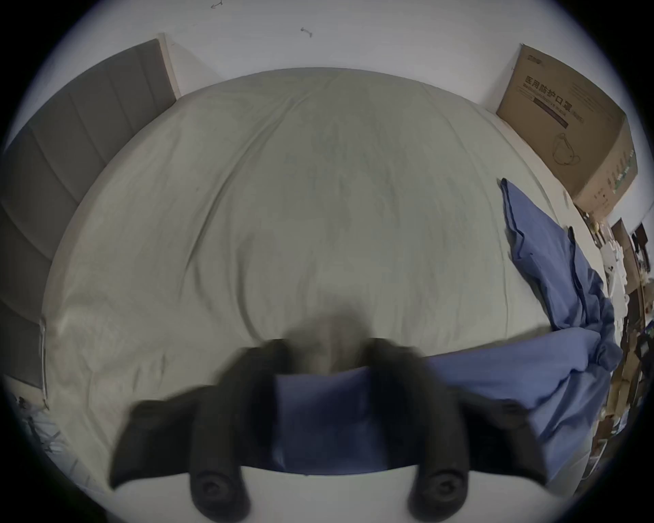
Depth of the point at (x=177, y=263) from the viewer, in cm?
11.8

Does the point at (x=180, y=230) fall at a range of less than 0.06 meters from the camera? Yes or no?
No.

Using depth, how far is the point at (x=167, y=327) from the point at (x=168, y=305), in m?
0.016

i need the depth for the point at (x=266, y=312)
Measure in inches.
4.2

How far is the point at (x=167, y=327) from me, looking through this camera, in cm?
9.8

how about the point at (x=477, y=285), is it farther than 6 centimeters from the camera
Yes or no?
Yes.

